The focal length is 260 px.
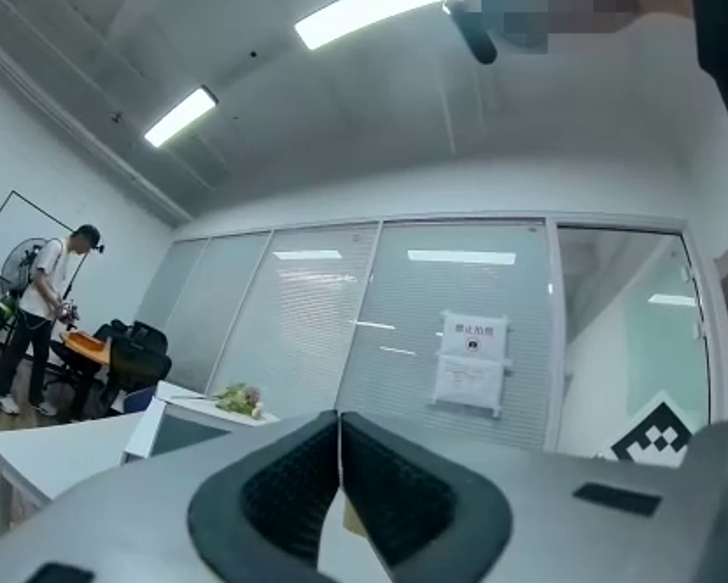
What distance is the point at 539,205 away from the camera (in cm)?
170.0

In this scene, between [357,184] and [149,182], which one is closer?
[357,184]

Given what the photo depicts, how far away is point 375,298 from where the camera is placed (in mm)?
1889

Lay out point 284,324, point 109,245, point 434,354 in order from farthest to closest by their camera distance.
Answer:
1. point 109,245
2. point 284,324
3. point 434,354

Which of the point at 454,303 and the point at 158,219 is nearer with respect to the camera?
the point at 454,303

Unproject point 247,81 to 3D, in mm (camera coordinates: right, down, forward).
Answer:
(-1344, -2517, 2430)

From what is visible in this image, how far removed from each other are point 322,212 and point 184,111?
1.794m

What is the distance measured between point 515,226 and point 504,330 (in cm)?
75.2

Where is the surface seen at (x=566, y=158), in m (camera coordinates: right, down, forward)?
(1.677, -1.056, 1.756)

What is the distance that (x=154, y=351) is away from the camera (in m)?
1.808

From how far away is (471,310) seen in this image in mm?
1599

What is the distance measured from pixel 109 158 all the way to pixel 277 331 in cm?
361.3

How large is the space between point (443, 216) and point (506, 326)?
91.8 cm

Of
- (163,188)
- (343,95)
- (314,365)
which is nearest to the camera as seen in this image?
(314,365)

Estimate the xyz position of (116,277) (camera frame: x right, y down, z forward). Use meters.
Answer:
(-3.855, -0.178, 3.120)

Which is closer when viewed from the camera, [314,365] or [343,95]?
[314,365]

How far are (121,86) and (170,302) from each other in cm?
353.1

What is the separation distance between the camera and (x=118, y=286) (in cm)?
315.6

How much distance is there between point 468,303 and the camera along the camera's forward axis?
1626 mm

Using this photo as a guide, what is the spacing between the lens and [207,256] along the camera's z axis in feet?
10.185

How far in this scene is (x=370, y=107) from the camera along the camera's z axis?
2526mm

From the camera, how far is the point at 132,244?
10.883 feet

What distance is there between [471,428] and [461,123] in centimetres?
265.6
